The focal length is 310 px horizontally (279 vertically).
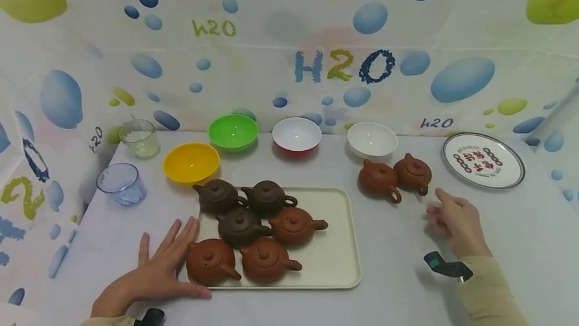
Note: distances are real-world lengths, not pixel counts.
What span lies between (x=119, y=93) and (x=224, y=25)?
31.5cm

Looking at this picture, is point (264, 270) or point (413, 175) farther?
point (413, 175)

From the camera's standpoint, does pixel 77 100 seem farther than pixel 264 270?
Yes

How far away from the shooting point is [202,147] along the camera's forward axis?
0.657m

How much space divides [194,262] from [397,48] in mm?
555

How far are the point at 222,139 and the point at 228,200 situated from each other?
0.189 meters

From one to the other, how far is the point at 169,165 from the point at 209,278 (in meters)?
0.258

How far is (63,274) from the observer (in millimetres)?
538

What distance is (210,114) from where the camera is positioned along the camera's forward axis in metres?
0.717

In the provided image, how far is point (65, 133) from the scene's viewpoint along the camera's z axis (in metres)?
0.590

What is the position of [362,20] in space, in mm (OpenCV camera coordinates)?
(127, -275, 521)

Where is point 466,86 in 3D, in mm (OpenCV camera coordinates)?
(377, -180, 649)

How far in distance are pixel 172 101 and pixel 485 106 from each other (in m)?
0.703

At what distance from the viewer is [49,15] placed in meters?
0.497

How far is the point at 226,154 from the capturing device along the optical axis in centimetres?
69.8

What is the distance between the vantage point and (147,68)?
600mm

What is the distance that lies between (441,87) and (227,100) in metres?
0.467

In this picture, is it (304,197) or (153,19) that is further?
(304,197)

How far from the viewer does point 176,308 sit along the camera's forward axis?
50.0 cm

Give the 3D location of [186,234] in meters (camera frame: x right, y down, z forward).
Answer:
(-0.189, 0.146, 0.575)

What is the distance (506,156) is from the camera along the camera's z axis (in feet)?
2.387
